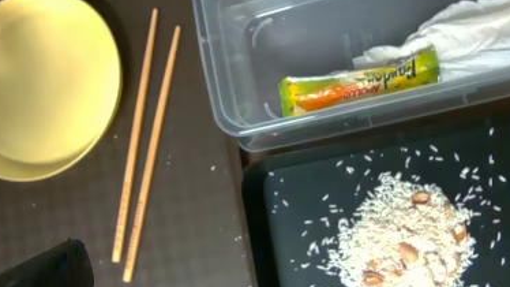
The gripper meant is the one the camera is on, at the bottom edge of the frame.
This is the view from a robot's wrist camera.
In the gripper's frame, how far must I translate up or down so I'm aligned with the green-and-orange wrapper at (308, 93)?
The TCP, moving up or down in gripper coordinates to center on the green-and-orange wrapper at (308, 93), needs to go 63 mm down.
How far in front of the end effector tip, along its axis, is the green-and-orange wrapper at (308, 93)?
Moving straight along its axis, the tool tip reaches the level of the green-and-orange wrapper at (308, 93) after 275 mm.
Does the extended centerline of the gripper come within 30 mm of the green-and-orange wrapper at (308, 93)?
no
